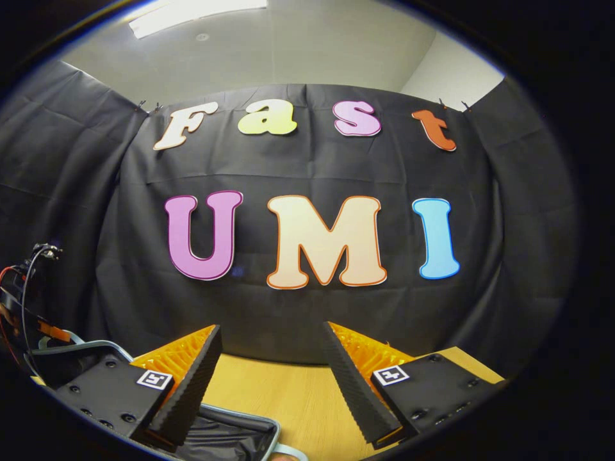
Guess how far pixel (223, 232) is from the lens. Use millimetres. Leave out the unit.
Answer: 602
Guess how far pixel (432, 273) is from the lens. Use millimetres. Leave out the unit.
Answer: 614
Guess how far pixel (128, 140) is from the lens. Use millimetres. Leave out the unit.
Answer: 676
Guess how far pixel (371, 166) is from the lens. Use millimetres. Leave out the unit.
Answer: 715
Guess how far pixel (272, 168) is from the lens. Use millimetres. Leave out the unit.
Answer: 685
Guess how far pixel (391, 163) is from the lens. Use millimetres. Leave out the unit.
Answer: 718
